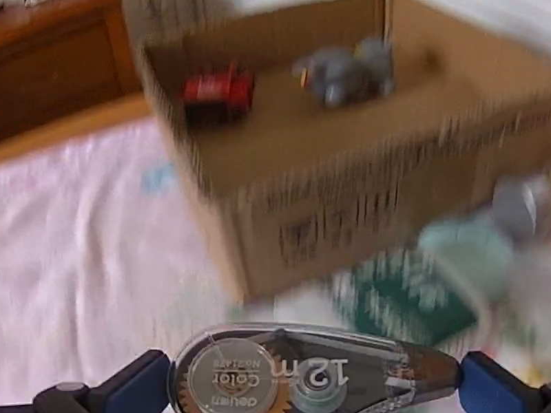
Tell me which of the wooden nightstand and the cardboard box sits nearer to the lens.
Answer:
The cardboard box
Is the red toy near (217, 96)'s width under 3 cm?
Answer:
No
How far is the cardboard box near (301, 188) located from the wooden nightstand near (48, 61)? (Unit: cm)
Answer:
Roughly 99.1 cm
